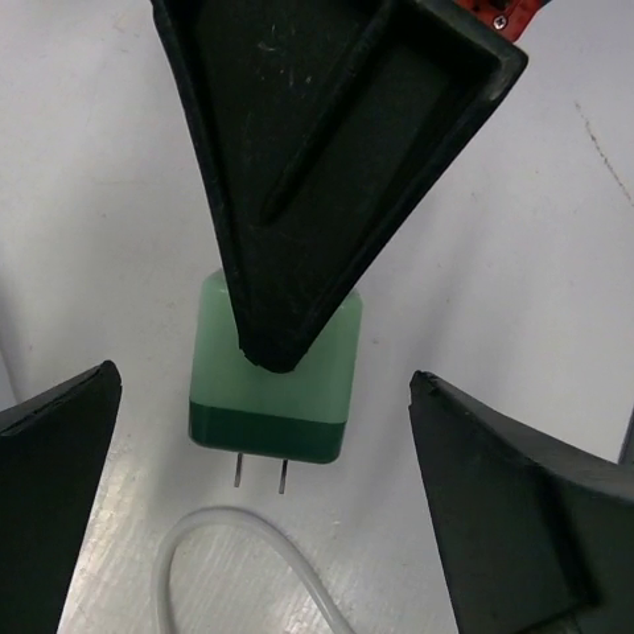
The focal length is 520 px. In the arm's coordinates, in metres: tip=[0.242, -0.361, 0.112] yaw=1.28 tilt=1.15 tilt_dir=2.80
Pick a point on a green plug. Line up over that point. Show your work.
Green plug: at (248, 410)
Going straight down, the gripper lands at: (262, 381)
Error right in the picture ≈ -0.004 m
Error up in the picture ≈ -0.011 m
Picture right, in the arm's axes = (cos(yaw), sin(yaw)) = (cos(1.28), sin(1.28)) = (0.287, 0.958)
Picture up, in the arm's axes = (-sin(yaw), cos(yaw)) = (-0.958, 0.287)
Move = error right × picture right + error up × picture up = -0.004 × (0.287, 0.958) + (-0.011) × (-0.958, 0.287) = (0.009, -0.007) m
Target = tip + move = (0.242, -0.361) + (0.009, -0.007) = (0.251, -0.368) m
Length of the move = √(0.009² + (-0.007)²) = 0.011 m
Lined up to begin with (within 0.02 m)? 0.011 < 0.02, so yes
